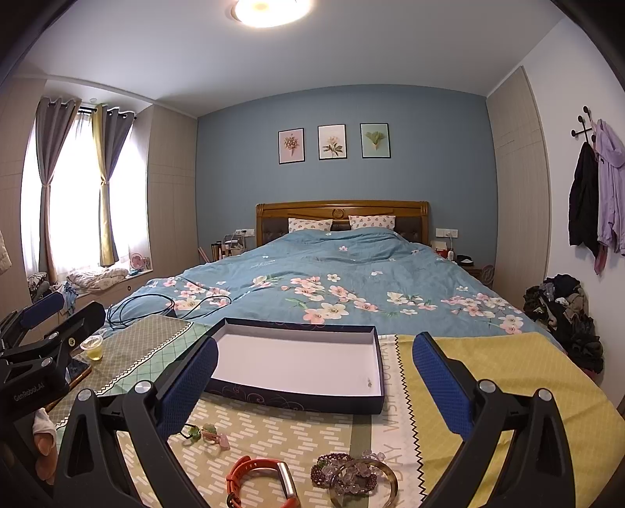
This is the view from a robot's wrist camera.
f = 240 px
Pixel [243, 155] vs pixel [309, 412], which is nearer the lens? Answer: pixel [309, 412]
Pixel [260, 85] vs pixel [219, 78], which is nearer the lens? Answer: pixel [219, 78]
Pixel [388, 102] vs pixel [222, 201], which is nearer the lens? Answer: pixel [388, 102]
Distance of pixel [260, 85] relative to pixel [458, 334]? (Unit: meters) Digits only. Answer: 2.78
Looking at this photo, what's the depth of pixel [458, 334]? (Unit: meters) Digits only. Answer: 0.55
